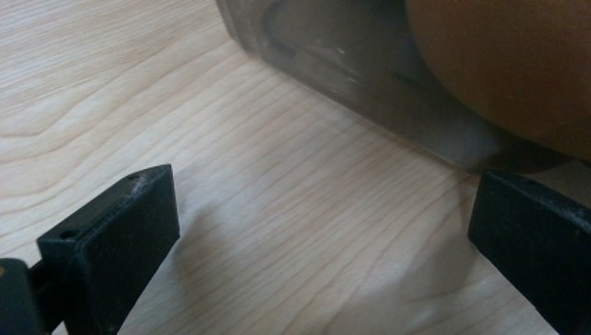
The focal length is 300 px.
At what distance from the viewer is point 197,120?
4.60 inches

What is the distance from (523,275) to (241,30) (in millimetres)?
130

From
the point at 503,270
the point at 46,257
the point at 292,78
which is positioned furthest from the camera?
the point at 292,78

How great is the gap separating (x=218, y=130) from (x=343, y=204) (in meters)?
0.054

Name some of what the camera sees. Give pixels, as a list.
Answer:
- bin wall [363, 77]

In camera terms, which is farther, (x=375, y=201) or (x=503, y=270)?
(x=375, y=201)

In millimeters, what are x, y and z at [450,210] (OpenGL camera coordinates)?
(52, -14, -102)

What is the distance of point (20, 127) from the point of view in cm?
11.7

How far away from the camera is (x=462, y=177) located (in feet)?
0.349

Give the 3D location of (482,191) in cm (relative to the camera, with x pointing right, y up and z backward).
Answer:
(5.0, -0.6, -8.0)

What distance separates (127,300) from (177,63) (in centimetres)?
9.7

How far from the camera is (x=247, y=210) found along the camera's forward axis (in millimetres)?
103

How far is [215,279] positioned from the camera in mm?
94

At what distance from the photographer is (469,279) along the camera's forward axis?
93 mm

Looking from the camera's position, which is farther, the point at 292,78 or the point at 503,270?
the point at 292,78

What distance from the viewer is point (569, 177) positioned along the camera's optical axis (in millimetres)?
95

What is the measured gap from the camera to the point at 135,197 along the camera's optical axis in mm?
69

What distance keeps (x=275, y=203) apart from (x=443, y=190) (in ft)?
0.192
